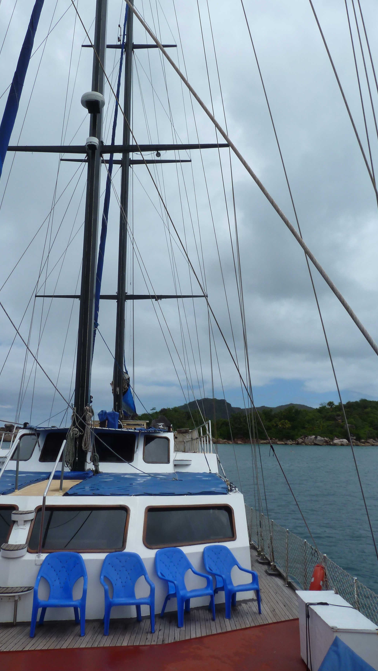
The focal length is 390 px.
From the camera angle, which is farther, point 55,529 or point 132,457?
point 132,457

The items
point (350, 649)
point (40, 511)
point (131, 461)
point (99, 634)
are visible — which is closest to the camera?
point (350, 649)

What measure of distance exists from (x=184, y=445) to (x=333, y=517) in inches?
445

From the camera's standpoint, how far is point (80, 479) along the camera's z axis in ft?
27.2

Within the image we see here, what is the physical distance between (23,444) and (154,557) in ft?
19.3

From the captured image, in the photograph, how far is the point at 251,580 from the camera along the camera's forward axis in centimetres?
681

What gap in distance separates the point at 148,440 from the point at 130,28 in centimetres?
2106

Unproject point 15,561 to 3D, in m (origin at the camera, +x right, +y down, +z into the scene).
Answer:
(-2.55, 3.31, 5.84)

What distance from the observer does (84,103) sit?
920cm

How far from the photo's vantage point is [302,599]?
464 centimetres

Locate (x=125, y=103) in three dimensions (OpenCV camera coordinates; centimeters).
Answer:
(-318, -1156, 1910)

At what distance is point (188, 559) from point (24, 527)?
264 centimetres

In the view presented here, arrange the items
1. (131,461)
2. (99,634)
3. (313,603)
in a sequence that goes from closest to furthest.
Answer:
(313,603) < (99,634) < (131,461)

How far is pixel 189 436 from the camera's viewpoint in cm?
2041

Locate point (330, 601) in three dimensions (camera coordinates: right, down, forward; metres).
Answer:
(1.61, 3.03, 4.62)

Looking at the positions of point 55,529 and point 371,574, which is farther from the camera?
point 371,574

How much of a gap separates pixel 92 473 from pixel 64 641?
13.2ft

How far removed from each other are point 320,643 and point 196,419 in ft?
134

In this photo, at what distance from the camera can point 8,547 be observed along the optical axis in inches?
227

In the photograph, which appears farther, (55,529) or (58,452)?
(58,452)

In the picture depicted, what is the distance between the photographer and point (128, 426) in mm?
14160

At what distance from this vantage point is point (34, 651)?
15.9ft

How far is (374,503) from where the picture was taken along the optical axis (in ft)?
95.9
